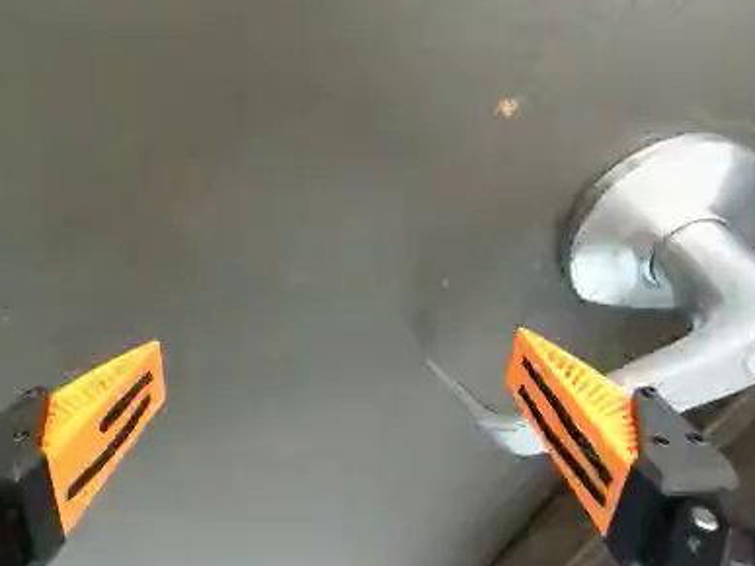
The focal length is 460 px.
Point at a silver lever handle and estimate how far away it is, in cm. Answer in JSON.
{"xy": [668, 229], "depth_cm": 18.5}
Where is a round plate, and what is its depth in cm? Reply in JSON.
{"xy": [689, 178], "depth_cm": 17.9}
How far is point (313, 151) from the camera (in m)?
0.172
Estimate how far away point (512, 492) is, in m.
0.287
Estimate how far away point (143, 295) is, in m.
0.199
